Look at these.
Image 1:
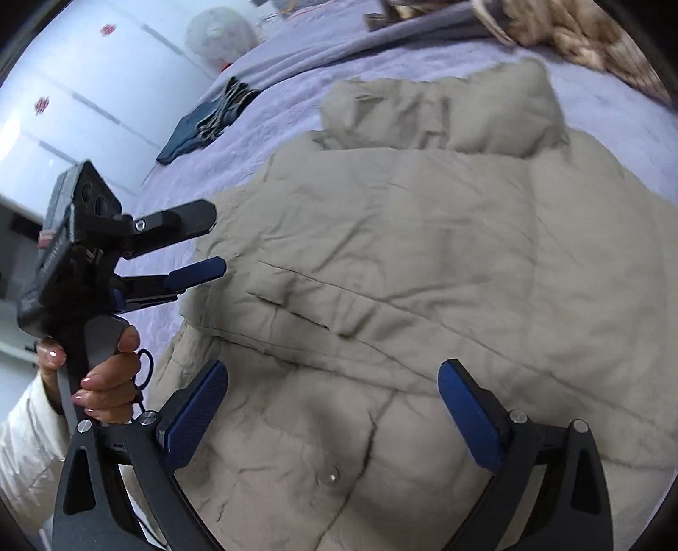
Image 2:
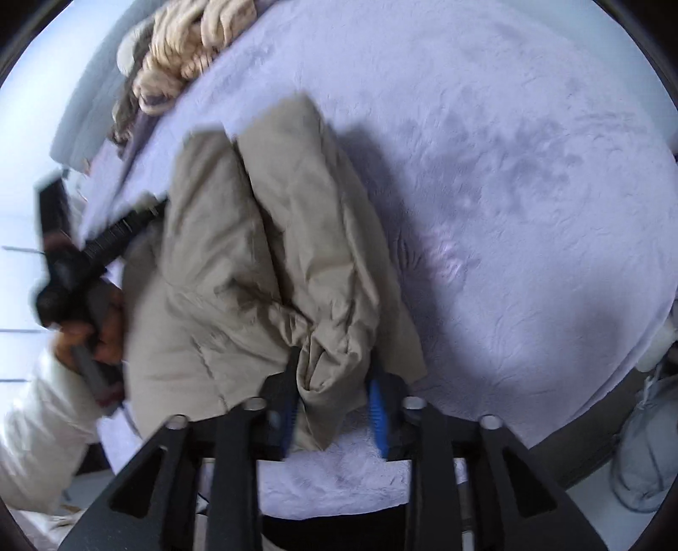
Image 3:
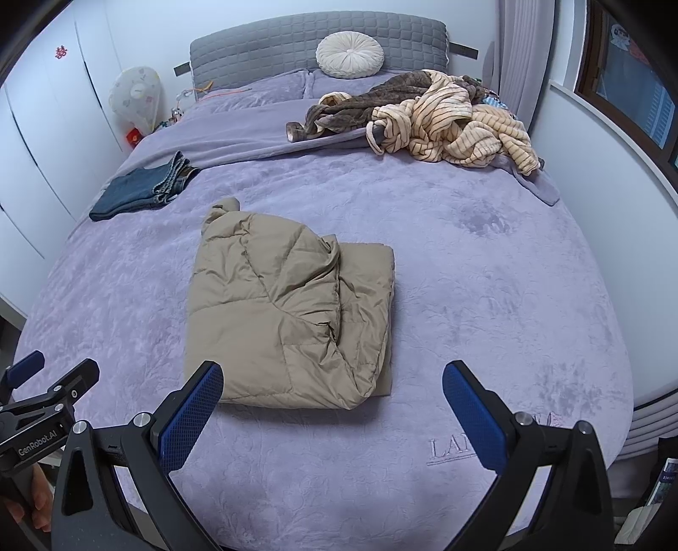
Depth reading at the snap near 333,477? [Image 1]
The camera is 12.8 centimeters from the snap near 333,477.
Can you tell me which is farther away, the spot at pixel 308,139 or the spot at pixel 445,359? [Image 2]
Farther: the spot at pixel 445,359
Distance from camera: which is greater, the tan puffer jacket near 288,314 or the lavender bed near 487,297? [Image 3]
That would be the lavender bed.
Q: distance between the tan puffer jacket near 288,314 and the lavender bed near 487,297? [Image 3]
~34.3 centimeters
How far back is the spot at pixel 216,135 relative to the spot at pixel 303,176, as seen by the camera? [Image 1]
Around 27.4 centimeters, I think.
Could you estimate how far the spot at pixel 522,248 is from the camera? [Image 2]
Its depth is about 13.9 centimeters.
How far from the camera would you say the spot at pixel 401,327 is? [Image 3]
It's about 39.4 centimeters away.
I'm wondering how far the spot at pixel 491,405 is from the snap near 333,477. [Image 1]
I'd say 10.8 centimeters.
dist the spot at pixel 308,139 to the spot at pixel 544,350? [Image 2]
Close to 19.9 centimeters.
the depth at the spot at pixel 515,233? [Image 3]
Estimated at 47.7 centimeters.
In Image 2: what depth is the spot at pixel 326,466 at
The camera is 19.6 centimeters from the spot at pixel 326,466.
